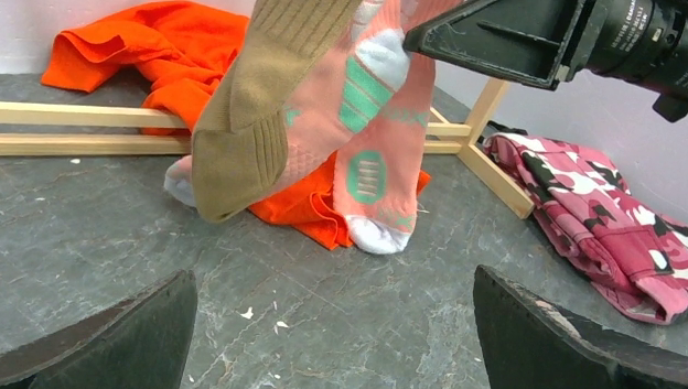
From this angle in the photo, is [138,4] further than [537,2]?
Yes

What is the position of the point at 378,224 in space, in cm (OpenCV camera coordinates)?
(3.1, 2.7, 42.3)

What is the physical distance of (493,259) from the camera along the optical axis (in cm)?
48.9

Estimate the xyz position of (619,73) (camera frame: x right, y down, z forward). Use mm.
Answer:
(180, -79, 316)

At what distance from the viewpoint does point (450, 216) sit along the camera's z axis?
0.530 m

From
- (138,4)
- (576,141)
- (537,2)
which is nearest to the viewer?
(537,2)

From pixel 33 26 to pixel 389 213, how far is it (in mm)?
402

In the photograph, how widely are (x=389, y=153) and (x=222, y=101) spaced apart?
0.156 meters

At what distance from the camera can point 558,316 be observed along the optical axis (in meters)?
0.101

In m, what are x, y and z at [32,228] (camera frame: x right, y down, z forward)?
(-0.217, 0.024, 0.327)

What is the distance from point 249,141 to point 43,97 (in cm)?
28.3

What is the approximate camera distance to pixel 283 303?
1.149 ft

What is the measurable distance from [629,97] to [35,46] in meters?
0.768

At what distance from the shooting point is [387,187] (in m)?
0.409

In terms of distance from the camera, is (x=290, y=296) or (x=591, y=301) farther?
(x=591, y=301)

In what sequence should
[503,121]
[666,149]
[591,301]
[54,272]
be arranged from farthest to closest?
[503,121], [666,149], [591,301], [54,272]

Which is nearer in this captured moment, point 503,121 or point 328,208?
point 328,208

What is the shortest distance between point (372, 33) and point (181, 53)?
0.274 metres

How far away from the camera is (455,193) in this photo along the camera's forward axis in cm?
57.5

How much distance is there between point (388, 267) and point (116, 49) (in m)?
0.339

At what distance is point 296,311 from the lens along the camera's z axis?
348mm

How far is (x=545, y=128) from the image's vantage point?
799 millimetres

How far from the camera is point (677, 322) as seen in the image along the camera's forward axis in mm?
486
